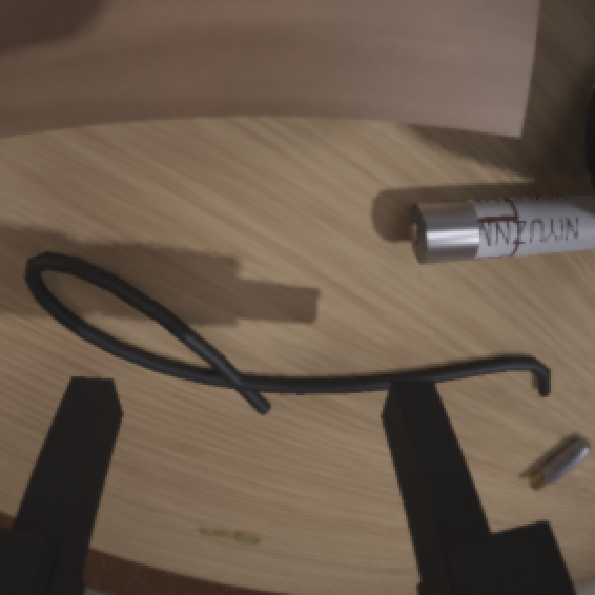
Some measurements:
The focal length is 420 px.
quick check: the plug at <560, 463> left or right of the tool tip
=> right
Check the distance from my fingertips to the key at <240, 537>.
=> around 20.8 centimeters
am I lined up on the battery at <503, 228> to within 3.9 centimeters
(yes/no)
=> no
